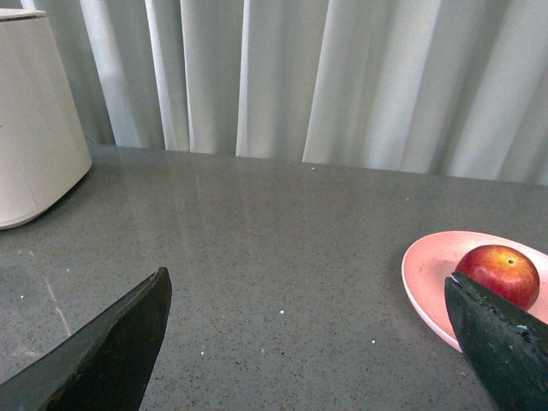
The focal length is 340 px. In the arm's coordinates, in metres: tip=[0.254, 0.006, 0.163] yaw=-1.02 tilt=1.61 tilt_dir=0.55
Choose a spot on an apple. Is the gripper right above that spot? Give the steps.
Apple: at (499, 267)
Spot straight below the gripper: below the picture
Gap right in the picture ~ 0.237 m
Gap up in the picture ~ 0.212 m
Picture right, in the arm's axes = (cos(yaw), sin(yaw)) = (cos(-1.02), sin(-1.02)) = (0.523, -0.852)
Picture up, in the arm's axes = (-sin(yaw), cos(yaw)) = (0.852, 0.523)
Move = gap right * picture right + gap up * picture up = 0.237 * (0.523, -0.852) + 0.212 * (0.852, 0.523) = (0.305, -0.091) m
Goal = tip + move = (0.254, 0.006) + (0.305, -0.091) = (0.559, -0.085) m
Distance to move = sqrt(0.305**2 + (-0.091)**2) = 0.318 m
Lined up (within 0.02 m)? 0.318 >= 0.02, so no
